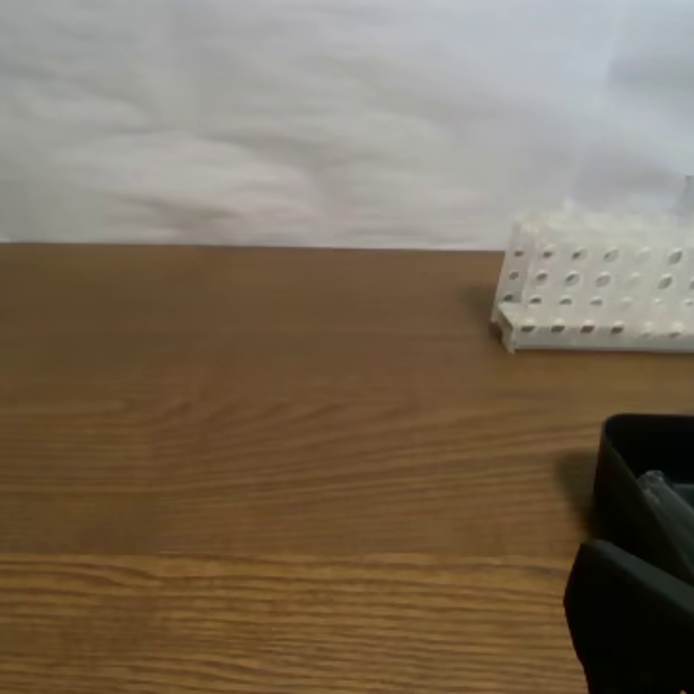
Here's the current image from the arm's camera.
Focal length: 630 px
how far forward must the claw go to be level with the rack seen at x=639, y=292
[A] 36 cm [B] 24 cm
A
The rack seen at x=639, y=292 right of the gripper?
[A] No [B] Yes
B
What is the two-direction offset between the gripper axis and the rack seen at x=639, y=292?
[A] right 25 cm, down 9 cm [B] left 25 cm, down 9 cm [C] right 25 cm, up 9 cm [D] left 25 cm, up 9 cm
A
